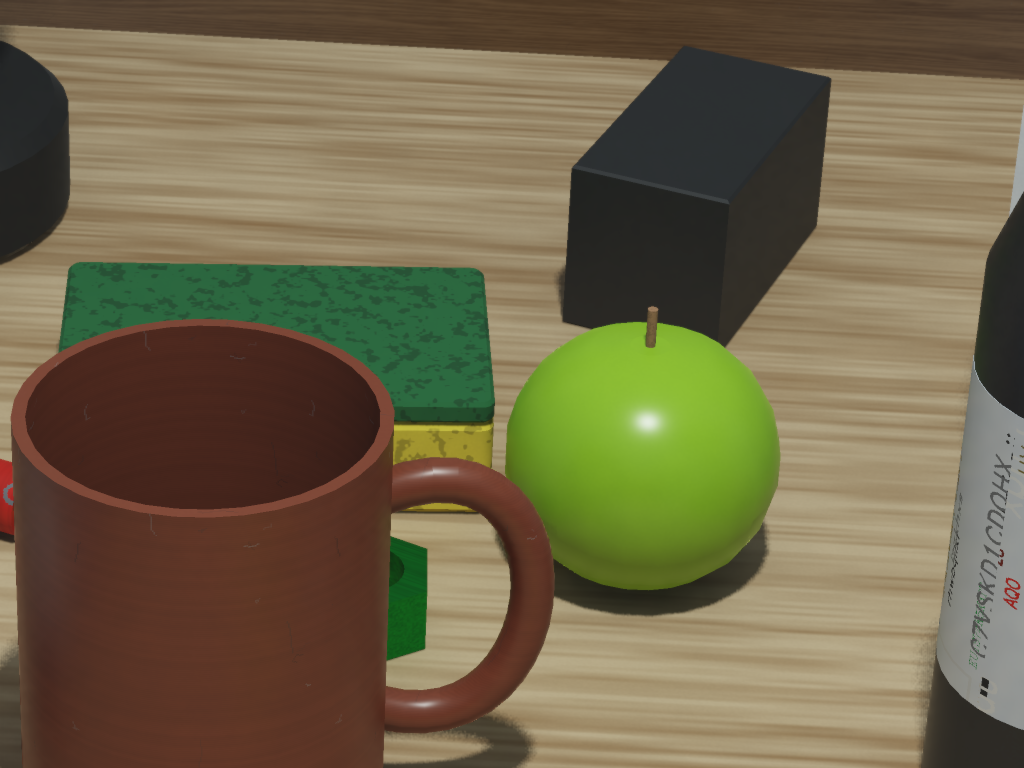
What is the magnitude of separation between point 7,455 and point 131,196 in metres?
0.148

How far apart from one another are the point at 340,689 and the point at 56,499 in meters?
0.076

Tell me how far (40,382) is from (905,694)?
0.228 m

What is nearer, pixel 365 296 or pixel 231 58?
pixel 365 296

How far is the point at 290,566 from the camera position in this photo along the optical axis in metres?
0.718

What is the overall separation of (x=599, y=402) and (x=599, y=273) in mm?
139

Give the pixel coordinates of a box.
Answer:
(696,195)

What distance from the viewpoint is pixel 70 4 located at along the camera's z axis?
2744 mm

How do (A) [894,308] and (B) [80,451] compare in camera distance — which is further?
(A) [894,308]

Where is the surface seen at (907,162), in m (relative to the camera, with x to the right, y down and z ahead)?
(0.122, -0.068, 1.085)

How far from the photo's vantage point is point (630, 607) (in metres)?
0.868

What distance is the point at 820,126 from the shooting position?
102.1 cm

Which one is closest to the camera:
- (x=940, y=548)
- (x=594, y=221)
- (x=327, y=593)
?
(x=327, y=593)

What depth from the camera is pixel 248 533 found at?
0.710 meters

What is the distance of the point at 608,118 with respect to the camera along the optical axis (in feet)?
3.615

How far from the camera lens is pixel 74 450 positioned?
771mm

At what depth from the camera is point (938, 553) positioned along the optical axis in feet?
2.937

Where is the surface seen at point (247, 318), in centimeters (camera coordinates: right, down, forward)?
(-6.9, -1.7, 91.6)
